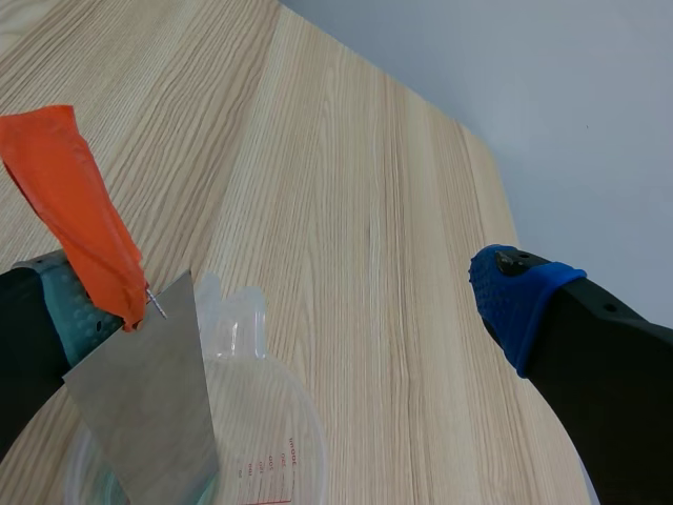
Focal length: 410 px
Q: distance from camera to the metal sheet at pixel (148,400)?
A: 119 mm
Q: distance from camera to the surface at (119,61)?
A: 330 mm
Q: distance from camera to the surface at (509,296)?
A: 92 mm
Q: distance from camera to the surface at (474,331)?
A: 413 mm
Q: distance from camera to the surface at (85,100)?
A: 294 mm
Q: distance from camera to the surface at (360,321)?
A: 335 mm
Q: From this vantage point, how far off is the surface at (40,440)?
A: 188 mm
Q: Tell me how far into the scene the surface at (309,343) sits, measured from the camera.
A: 297 mm
